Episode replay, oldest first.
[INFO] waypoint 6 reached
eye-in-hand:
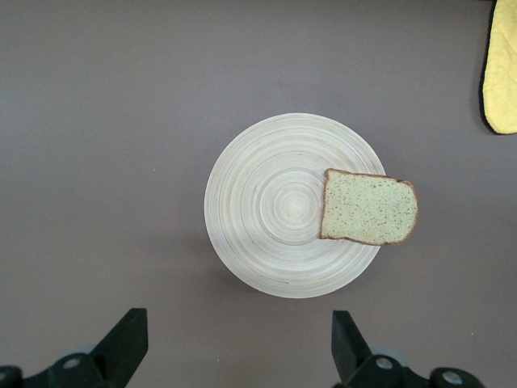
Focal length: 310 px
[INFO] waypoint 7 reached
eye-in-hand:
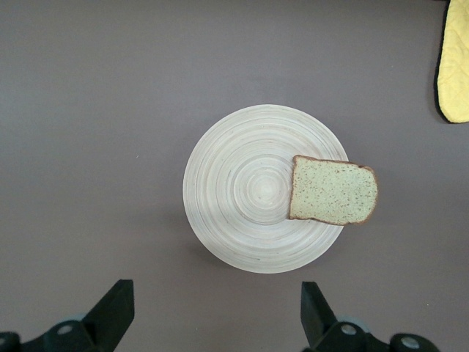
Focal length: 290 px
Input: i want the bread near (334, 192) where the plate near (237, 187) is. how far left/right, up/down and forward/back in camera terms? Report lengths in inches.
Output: Left: 6.5 inches, up: 0.3 inches, forward: 1.8 inches
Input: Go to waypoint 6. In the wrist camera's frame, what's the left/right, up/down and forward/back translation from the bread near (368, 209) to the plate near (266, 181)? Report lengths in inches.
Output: Left: 6.2 inches, up: 1.8 inches, forward: 1.6 inches
